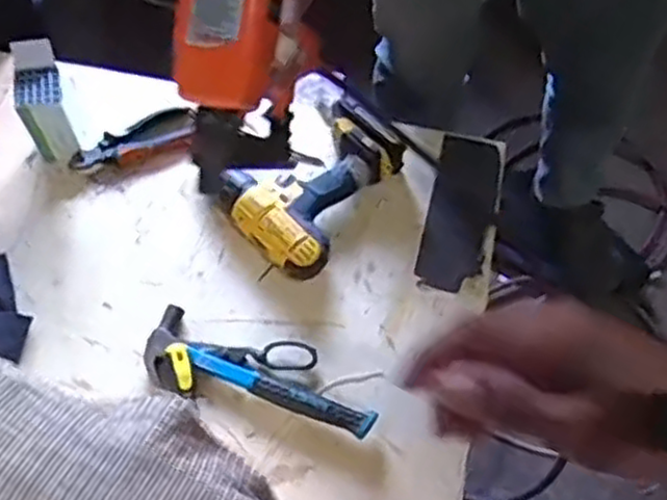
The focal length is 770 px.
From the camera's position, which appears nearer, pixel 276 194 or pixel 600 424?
pixel 600 424

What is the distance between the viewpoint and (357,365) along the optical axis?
34.18 inches

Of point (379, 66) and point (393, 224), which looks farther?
point (379, 66)

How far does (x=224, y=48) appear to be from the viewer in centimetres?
50.0

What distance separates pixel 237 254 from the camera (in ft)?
3.035

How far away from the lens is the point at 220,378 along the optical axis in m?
0.839

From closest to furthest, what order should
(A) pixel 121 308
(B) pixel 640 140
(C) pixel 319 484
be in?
(C) pixel 319 484 → (A) pixel 121 308 → (B) pixel 640 140

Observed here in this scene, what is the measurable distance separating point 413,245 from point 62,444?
62.1 centimetres

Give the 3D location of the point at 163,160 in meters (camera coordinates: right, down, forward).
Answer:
(-0.213, -0.112, 0.962)

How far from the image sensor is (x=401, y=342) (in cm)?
88.1

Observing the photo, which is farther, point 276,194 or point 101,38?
point 101,38

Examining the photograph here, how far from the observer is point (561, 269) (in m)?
1.389

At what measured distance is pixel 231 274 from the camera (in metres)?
0.915

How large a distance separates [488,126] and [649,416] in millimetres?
1161

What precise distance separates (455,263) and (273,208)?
225 millimetres

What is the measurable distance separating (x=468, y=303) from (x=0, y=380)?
62.4 centimetres

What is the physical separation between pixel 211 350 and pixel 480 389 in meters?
0.553

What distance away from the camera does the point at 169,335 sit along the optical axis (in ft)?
2.833

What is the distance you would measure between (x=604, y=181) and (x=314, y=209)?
2.475 ft

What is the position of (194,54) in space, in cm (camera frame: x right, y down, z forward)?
(-9.2, -12.9, 50.4)

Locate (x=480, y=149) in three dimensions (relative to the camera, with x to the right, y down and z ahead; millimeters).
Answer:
(191, -132, 1001)

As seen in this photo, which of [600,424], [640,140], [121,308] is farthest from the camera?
[640,140]

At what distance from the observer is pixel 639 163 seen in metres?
1.463
